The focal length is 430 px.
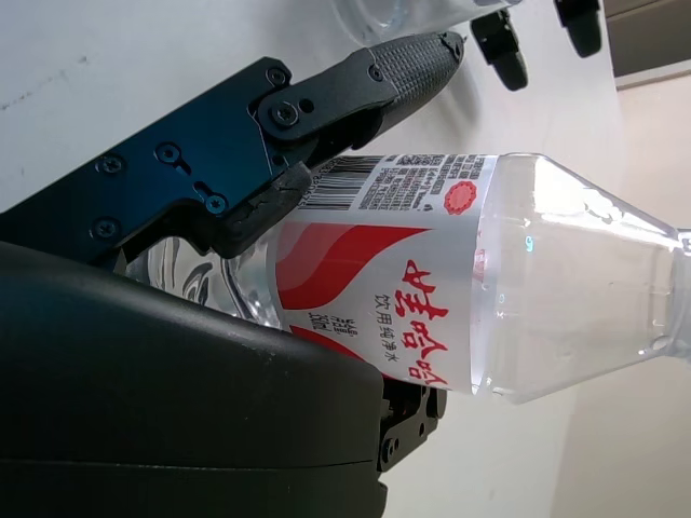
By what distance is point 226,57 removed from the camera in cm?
18.0

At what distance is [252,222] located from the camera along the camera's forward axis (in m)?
0.079

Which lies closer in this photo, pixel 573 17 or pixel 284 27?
pixel 284 27

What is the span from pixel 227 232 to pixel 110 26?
12.0 centimetres

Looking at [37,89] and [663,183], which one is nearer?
[37,89]

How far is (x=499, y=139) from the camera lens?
1.298 feet

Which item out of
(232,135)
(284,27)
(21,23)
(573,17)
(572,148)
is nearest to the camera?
(232,135)

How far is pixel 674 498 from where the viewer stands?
0.585 meters

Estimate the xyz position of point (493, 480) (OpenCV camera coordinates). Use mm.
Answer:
(146, 231, 440)

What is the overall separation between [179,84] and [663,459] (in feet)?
2.519

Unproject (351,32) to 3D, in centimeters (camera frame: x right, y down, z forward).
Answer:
(-0.2, -12.7, 23.5)

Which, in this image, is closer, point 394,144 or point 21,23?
point 21,23

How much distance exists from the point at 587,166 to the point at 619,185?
0.254 m

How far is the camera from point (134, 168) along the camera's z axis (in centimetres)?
7.1

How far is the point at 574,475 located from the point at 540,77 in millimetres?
571

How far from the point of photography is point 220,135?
7.8 centimetres

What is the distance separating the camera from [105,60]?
0.478ft

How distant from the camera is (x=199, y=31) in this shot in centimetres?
17.1

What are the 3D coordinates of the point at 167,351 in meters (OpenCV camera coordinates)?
(-0.024, 0.012, 0.055)

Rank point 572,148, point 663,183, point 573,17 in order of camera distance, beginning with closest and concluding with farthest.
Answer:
1. point 573,17
2. point 572,148
3. point 663,183

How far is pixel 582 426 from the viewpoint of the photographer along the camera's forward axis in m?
0.663

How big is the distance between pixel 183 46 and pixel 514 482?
1.757 feet

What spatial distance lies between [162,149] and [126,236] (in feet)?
0.054
